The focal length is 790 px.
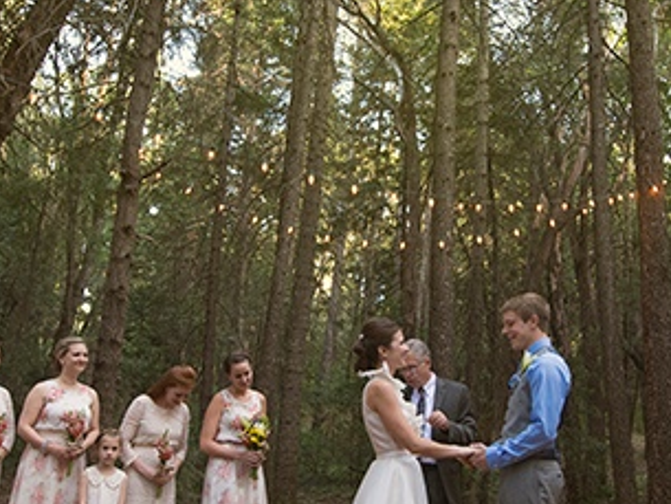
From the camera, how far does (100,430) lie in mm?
6478

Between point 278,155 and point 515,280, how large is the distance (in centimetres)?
622

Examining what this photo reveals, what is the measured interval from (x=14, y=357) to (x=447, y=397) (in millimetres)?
13612

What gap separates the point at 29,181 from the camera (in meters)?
15.2

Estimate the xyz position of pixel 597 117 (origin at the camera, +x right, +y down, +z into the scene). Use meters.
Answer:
(3.61, -1.86, 10.65)

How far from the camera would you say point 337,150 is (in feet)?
76.4

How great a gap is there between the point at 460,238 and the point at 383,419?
13.7 meters

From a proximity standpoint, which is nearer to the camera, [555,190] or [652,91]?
[652,91]

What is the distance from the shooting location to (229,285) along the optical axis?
834 inches

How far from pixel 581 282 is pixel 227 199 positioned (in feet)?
24.4

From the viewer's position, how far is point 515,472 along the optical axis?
429 centimetres

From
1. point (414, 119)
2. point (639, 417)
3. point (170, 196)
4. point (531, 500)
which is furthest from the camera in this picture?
point (639, 417)

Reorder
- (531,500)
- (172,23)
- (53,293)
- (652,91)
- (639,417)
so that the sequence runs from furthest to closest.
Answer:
(639,417)
(53,293)
(172,23)
(652,91)
(531,500)

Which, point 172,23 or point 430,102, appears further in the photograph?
point 430,102

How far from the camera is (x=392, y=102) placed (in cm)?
1722

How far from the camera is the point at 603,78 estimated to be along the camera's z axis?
35.2 ft

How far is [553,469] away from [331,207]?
15.5 metres

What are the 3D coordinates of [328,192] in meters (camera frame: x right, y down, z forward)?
(-0.11, -1.63, 22.44)

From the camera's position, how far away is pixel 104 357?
7789 millimetres

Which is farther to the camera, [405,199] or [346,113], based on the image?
[346,113]

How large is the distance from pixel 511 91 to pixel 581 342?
18.3ft

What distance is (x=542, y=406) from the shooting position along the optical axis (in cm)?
416

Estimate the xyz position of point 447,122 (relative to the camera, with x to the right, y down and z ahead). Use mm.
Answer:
(1363, -1556, 9530)
